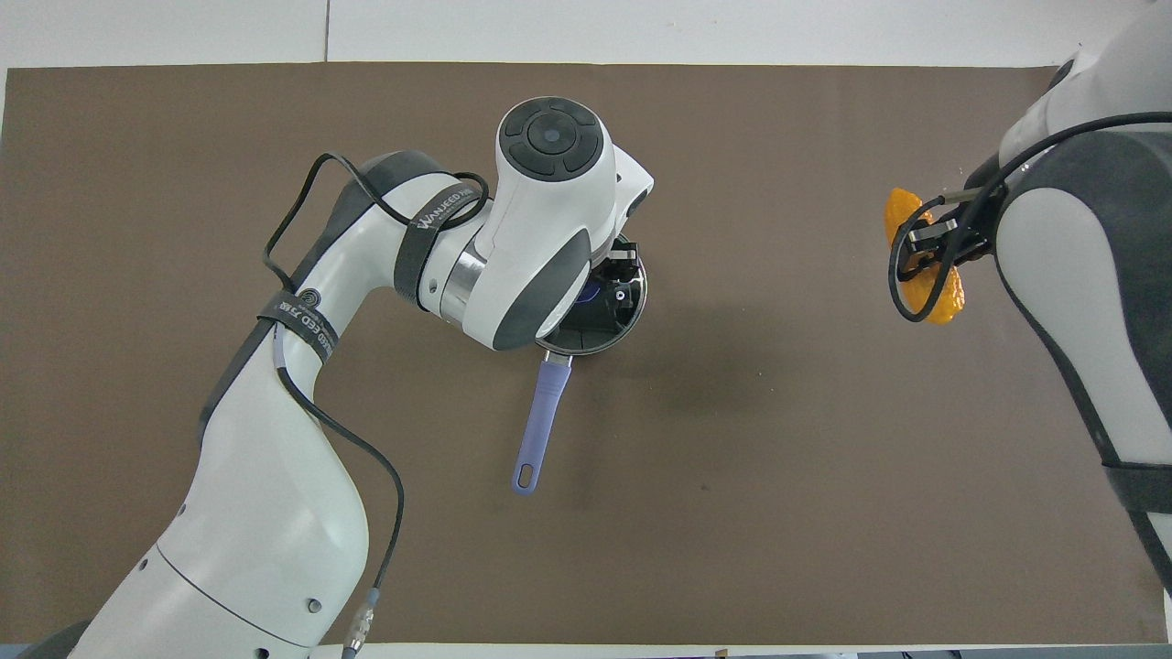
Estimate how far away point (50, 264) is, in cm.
87.2
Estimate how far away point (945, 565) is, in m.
0.82
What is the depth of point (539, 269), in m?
0.43
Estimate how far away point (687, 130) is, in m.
0.89
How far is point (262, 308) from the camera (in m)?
0.85
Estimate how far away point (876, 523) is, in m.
0.83
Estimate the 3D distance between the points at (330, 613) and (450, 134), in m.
0.68
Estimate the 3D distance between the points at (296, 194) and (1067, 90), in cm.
85.5
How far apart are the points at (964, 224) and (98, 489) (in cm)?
104.7
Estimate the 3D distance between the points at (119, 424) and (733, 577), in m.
0.84
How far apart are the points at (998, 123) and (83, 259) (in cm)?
129.7
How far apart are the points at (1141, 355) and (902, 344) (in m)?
0.61
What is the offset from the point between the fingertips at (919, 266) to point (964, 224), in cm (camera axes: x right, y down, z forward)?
-3.0, -2.0, -12.1
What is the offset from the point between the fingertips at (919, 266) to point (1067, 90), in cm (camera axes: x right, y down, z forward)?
-2.9, -8.4, -22.3
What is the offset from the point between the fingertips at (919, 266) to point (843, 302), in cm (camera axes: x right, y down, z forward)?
3.2, 2.3, 25.5
